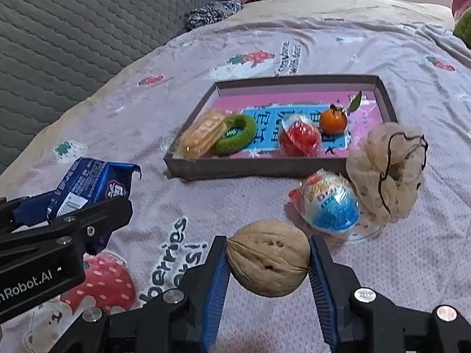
Prompt: Sweeping upward from the bottom border of the picture, would the walnut be reached after the beige scrunchie?
Response: No.

Prompt: If claim one is that the small orange at pixel [334, 120] is narrower than the beige scrunchie and claim two is that the small orange at pixel [334, 120] is wider than the beige scrunchie, which is mistaken, claim one or claim two?
Response: Claim two.

Prompt: If claim one is that the small orange at pixel [334, 120] is narrower than the beige scrunchie and claim two is that the small orange at pixel [334, 120] is wider than the beige scrunchie, which is accurate, claim two or claim one?
Response: Claim one.

Prompt: Reading the picture like a line of English text, which of the walnut or the beige scrunchie would you reach first?
Response: The walnut.

Prompt: Turning the picture a quarter turn counterclockwise, is the walnut then below or above the beige scrunchie?
Response: Below.

Prompt: Is the pixel column number of the small orange at pixel [334, 120] higher than that of the image's centre column?
Response: Yes.

